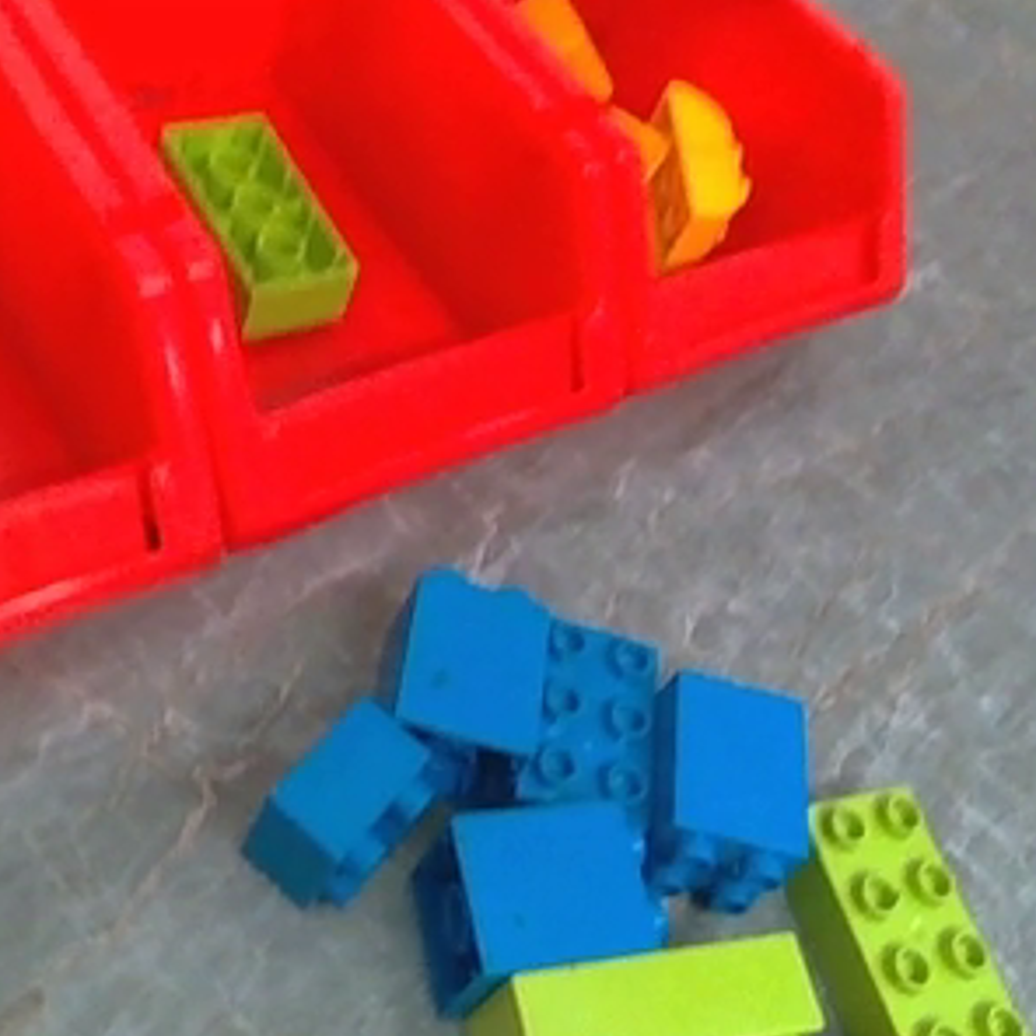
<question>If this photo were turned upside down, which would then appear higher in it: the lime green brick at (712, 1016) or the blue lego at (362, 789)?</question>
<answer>The lime green brick.</answer>
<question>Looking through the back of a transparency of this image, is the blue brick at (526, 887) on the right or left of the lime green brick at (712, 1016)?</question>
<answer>Right.</answer>
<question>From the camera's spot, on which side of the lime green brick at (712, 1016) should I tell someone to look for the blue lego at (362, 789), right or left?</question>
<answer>Left.</answer>
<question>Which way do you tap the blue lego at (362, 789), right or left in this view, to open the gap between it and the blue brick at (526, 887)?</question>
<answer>Left.</answer>
